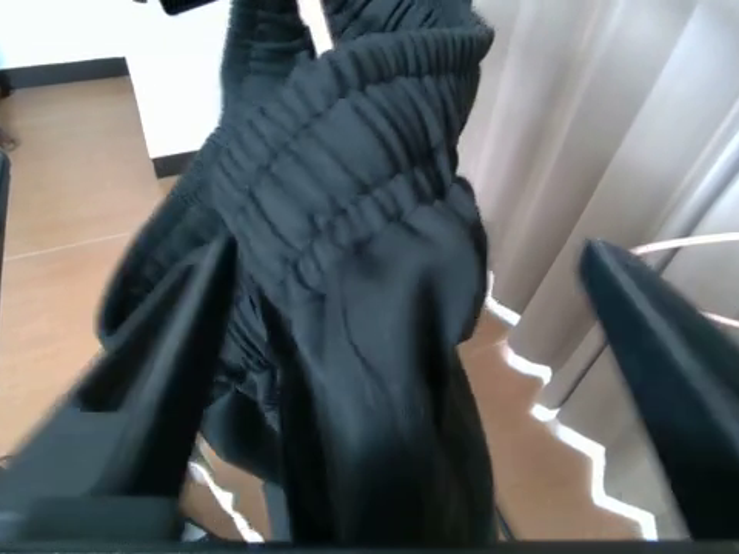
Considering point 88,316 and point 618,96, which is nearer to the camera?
point 618,96

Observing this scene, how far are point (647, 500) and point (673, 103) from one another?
0.907m

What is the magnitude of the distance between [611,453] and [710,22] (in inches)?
37.66

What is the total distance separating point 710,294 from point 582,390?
440 mm

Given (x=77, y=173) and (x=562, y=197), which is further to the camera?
(x=77, y=173)

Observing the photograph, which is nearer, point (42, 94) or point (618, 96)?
point (618, 96)

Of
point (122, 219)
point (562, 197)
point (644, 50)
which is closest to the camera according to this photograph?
point (644, 50)

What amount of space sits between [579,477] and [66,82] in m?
2.309

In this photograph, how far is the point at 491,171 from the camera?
4.306 feet

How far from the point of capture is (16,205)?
5.009ft

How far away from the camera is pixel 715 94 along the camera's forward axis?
2.430 feet

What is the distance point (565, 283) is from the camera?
1.179 meters

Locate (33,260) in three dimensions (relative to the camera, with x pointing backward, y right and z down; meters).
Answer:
(-1.387, -0.948, -0.046)

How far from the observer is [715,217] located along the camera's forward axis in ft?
2.629

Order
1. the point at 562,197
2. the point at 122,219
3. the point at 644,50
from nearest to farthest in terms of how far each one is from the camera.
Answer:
the point at 644,50
the point at 562,197
the point at 122,219

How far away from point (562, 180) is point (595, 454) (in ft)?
2.353

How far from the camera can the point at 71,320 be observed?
1.288 metres

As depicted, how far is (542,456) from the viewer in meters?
1.289

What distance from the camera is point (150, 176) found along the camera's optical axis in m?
1.722

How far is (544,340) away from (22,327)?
1.355 metres

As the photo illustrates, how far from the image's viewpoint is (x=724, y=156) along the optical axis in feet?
2.467

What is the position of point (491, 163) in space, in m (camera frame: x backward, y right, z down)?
(-1.307, 0.325, -0.300)

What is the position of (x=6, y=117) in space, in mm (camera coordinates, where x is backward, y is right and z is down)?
(-1797, -1329, -585)
